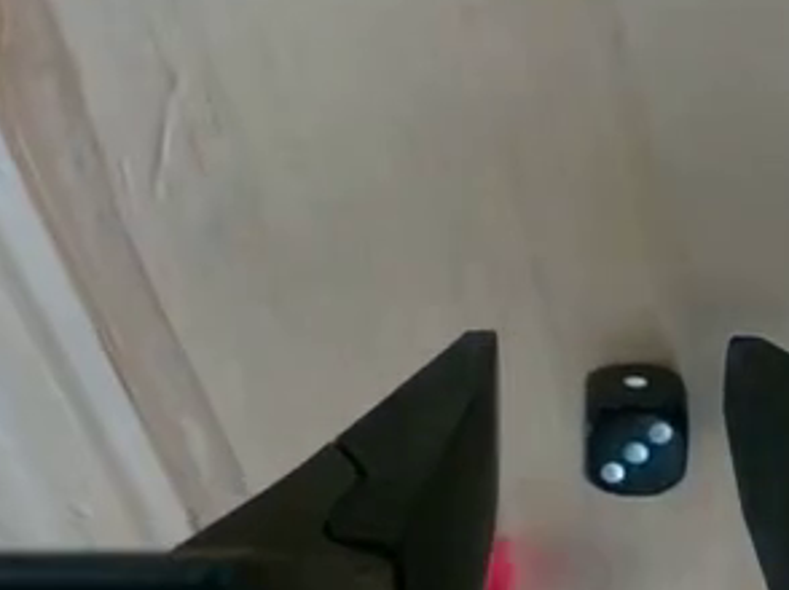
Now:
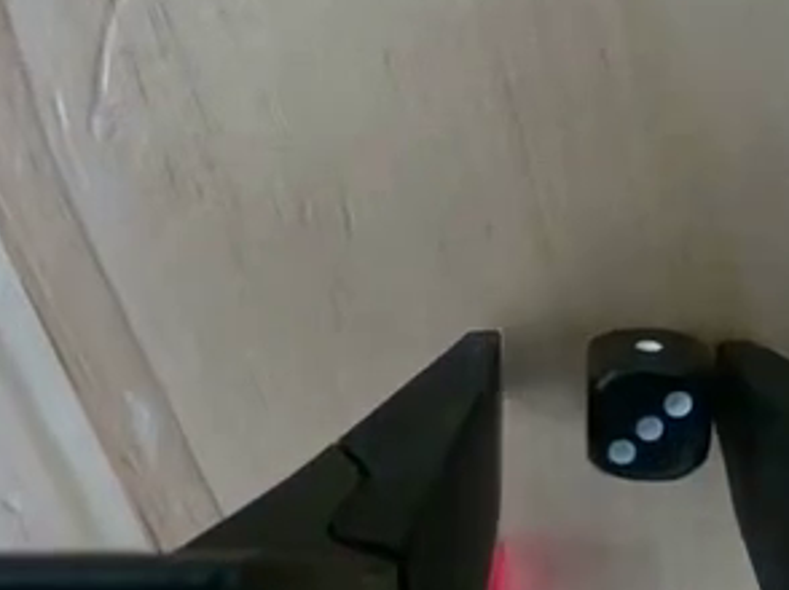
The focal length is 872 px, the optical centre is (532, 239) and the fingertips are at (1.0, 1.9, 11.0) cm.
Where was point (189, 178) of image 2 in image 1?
[237, 234]
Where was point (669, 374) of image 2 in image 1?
[652, 406]
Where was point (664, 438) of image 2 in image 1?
[648, 461]
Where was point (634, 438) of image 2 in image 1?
[623, 461]
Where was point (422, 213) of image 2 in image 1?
[436, 263]
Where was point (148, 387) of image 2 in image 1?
[202, 413]
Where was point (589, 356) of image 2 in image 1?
[586, 391]
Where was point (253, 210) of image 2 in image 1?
[293, 261]
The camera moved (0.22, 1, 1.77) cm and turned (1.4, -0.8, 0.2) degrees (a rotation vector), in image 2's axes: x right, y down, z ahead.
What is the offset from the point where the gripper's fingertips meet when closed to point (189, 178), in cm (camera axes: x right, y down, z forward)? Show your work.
Match in image 1: (237, 234)
Lens distortion: small
With the camera's turn undone = (237, 234) rotated by (-1.4, 0.8, -0.2) degrees = (250, 256)
Disparity in y = 256 - 178 = 78 px
Pixels from centre = 256 - 239 = 17 px
Depth = (focal length × move down - pixels from centre × move ahead) / disparity = (872 × 1 - 17 × 1.77) / 78 = (872 - 30.09) / 78 = 841.91 / 78 = 10.8 cm
Right of the camera = (x - centre x) × depth / focal length = (189 - 532) × 10.8 / 872 = -4.2 cm
Down from the camera = (y - centre y) × depth / focal length = (178 - 239) × 10.8 / 872 = -0.8 cm
From the fingertips = (right, down, depth) - fingertips = (-4.2, -0.8, 10.8) - (1.0, 1.9, 11.0) = (-5.2, -2.7, -0.2) cm
Would the fingertips close on that exact spot? no
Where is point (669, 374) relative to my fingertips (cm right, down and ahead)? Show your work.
Match in image 1: (652, 406)
Lens distortion: small
With the camera's turn undone = (652, 406) rotated by (-1.4, 0.8, -0.2) degrees = (666, 428)
Disparity in y = 428 - 374 = 54 px
Pixels from centre = 428 - 239 = 189 px
Depth = (focal length × move down - pixels from centre × move ahead) / disparity = (872 × 1 - 189 × 1.77) / 54 = (872 - 334.53) / 54 = 537.47 / 54 = 10.0 cm
Right of the camera = (x - centre x) × depth / focal length = (669 - 532) × 10.0 / 872 = 1.6 cm
Down from the camera = (y - centre y) × depth / focal length = (374 - 239) × 10.0 / 872 = 1.5 cm
From the fingertips = (right, down, depth) - fingertips = (1.6, 1.5, 10.0) - (1.0, 1.9, 11.0) = (0.6, -0.4, -1.0) cm
Would the fingertips close on that exact spot? yes
